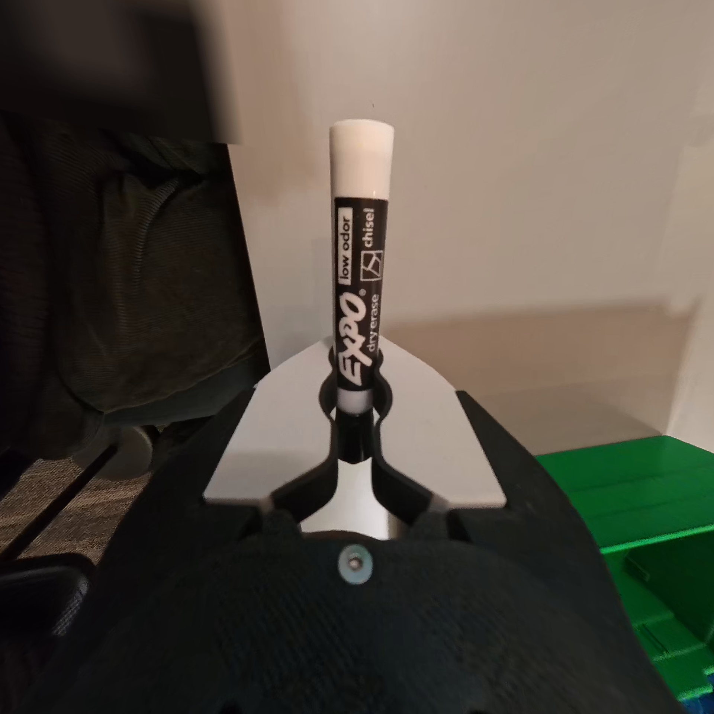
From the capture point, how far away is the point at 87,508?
0.970 m

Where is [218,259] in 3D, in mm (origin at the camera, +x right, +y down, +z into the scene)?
(-117, -82, 254)

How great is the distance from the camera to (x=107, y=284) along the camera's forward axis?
0.702ft

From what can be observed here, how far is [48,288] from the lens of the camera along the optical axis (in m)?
0.190

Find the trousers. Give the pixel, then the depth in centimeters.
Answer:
(135,289), 22.8 centimeters

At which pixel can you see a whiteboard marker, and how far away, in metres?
[361,231], 0.088 metres

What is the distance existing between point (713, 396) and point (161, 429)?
3.897 feet

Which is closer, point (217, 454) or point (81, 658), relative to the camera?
point (81, 658)

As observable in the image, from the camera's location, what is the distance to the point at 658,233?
0.235m

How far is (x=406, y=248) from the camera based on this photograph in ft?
0.675

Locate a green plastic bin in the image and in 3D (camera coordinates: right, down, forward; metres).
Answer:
(637, 502), at (0.203, 0.105, 0.216)

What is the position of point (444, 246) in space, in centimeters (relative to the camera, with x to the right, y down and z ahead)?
(6.1, -7.7, 21.0)

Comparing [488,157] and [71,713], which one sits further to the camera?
[488,157]

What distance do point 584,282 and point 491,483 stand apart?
0.242m

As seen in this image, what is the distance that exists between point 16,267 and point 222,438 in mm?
195

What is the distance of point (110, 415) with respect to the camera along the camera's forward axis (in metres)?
0.330

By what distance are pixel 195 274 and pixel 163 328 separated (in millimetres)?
52

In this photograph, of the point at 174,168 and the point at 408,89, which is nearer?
the point at 408,89

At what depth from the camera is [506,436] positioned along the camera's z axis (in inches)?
3.17

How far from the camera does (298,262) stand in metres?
0.196
